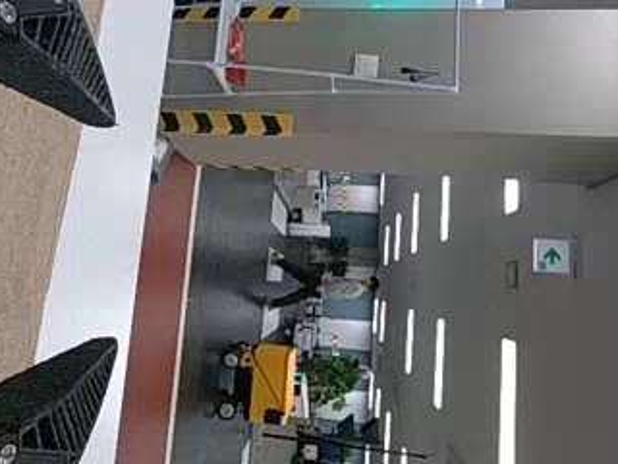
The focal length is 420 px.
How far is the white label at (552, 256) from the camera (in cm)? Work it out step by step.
Physical size ~ 23.4 cm
Opposite edges: (533, 256), (570, 256)
Size in pixels = 570 - 533 = 37 px
Depth = focal length * physical size / size in pixels = 420 * 23.4 / 37 = 265.6 cm
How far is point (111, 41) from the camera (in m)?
0.474
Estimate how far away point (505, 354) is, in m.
3.771
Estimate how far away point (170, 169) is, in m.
2.760
